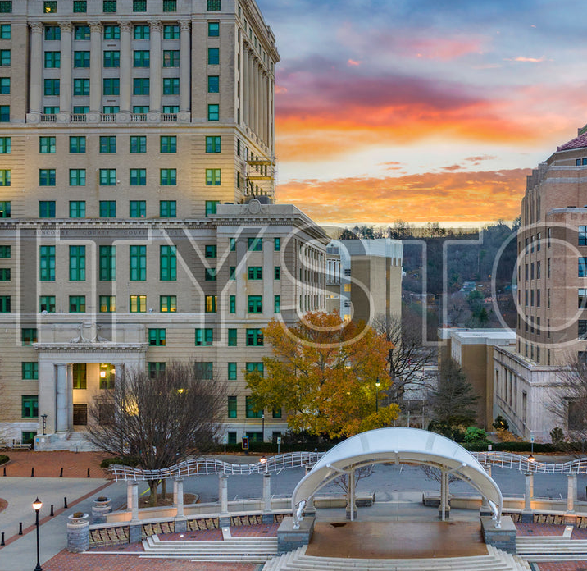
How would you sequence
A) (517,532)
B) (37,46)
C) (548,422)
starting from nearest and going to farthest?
1. (517,532)
2. (548,422)
3. (37,46)

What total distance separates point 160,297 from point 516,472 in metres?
30.7

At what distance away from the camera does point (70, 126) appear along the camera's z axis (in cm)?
6207

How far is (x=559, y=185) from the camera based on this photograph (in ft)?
192

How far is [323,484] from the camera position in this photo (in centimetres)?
3243

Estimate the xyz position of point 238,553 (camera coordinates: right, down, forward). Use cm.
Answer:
(-233, 1172, 3226)

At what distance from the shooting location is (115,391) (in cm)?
4652

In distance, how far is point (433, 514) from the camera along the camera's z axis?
34942 millimetres

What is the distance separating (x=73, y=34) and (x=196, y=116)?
12515mm

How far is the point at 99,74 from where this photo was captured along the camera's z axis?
6248cm

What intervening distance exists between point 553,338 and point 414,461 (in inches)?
1203

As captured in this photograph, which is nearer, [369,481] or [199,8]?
[369,481]

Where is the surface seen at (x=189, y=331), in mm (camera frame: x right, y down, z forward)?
(-7955, 3636, 58329)

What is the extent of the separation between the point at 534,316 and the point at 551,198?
1065 centimetres

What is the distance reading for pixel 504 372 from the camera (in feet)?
219

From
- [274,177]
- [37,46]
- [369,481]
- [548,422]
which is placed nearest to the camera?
[369,481]

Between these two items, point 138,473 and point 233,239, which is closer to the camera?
point 138,473

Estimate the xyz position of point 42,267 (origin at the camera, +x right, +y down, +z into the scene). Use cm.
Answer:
(-1987, -142, 6087)

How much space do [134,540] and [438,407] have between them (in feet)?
110

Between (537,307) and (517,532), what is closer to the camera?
(517,532)

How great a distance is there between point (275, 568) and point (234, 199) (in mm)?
36851

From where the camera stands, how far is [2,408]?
59.5 meters

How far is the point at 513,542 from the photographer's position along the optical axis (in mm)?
29451
